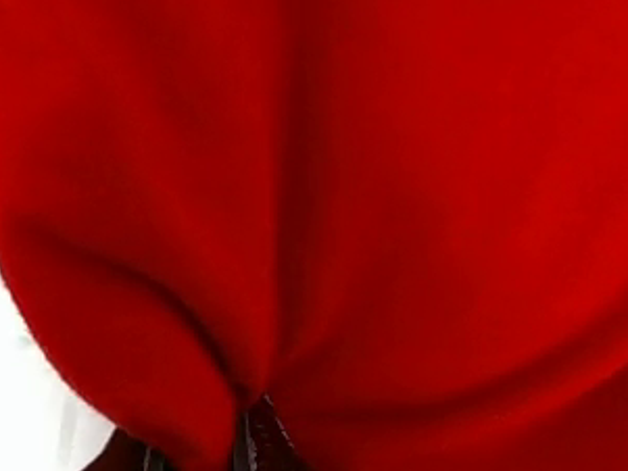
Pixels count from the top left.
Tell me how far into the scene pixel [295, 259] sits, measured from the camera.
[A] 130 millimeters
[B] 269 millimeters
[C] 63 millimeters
[A]
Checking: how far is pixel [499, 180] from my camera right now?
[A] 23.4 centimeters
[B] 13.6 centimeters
[B]
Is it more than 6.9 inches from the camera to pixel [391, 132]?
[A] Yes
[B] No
[B]
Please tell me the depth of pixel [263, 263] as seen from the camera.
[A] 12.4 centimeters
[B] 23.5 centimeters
[A]
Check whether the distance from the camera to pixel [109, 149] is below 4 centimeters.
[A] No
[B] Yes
[A]
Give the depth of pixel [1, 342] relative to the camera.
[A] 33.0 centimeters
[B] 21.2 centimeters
[B]
